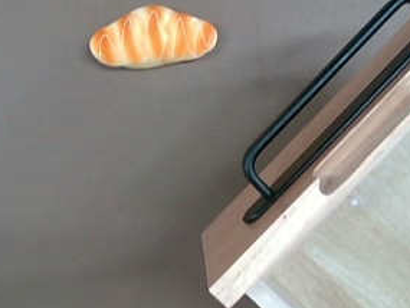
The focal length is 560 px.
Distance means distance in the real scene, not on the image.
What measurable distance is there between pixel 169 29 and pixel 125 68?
6.5 cm

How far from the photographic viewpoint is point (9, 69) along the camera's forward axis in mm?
601

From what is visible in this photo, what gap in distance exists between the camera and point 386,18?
355 millimetres

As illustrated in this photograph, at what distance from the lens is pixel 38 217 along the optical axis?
0.616 m

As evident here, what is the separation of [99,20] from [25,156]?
17.1 centimetres

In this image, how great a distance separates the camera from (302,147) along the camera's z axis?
0.409 m

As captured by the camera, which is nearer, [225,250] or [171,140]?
[225,250]

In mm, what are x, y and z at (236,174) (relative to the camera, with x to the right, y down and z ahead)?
(35, 23, 623)

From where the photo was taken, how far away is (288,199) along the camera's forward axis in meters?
0.333

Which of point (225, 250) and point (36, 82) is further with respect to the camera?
point (36, 82)

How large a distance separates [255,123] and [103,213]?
7.74 inches

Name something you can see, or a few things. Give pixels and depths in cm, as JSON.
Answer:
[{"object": "thin black metal bar handle", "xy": [326, 77], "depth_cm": 35.6}]

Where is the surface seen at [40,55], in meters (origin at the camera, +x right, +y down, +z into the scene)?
(-0.180, -0.108, 0.601)

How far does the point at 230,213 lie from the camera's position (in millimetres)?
438

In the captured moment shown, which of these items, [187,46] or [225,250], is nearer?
[225,250]

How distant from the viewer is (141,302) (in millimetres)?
630

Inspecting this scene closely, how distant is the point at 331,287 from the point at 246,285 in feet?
0.426

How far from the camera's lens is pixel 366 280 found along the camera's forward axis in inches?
16.78
